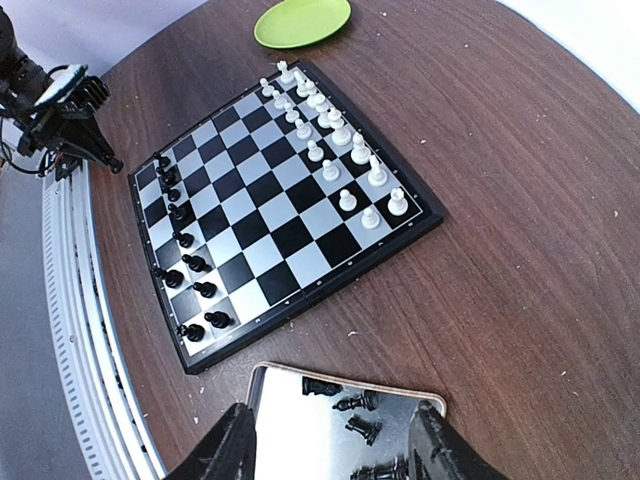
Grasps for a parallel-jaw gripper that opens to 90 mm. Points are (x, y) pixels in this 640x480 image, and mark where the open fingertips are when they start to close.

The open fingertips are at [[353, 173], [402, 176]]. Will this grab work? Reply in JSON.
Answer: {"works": true}

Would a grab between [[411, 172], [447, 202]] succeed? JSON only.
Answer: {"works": false, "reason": "misses"}

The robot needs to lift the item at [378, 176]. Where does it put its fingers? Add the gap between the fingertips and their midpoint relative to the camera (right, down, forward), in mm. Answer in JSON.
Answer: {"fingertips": [[352, 178], [403, 176]], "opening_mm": 47, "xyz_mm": [48, -55, 307]}

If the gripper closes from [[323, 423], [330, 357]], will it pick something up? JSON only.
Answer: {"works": true}

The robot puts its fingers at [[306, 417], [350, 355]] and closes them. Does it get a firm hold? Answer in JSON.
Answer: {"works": true}

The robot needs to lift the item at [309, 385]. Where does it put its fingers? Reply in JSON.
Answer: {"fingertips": [[329, 420], [332, 363]]}

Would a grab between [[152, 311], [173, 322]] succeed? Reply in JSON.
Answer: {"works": false, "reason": "misses"}

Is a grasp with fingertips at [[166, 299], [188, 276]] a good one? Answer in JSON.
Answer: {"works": false, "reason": "slips"}

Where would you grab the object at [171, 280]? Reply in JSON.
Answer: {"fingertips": [[168, 293], [174, 262]]}

